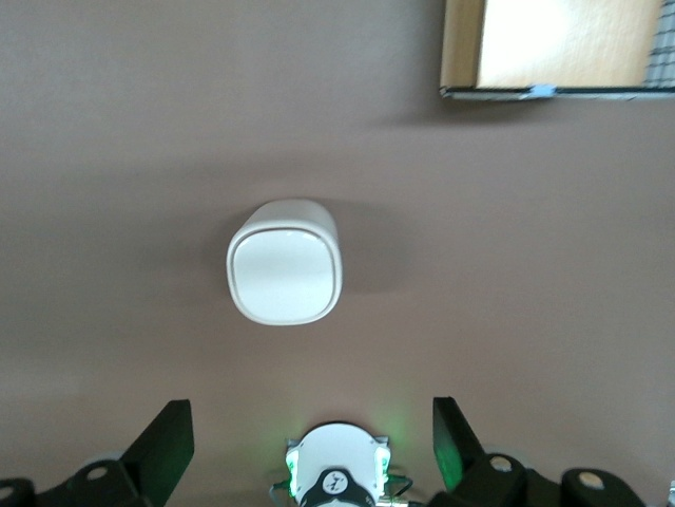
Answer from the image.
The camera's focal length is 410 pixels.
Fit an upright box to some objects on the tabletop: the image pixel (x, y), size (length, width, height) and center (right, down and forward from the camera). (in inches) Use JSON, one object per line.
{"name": "white plastic container", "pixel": [284, 264], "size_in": [5.2, 5.0, 5.5], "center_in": [-2.4, 0.0, 21.2]}

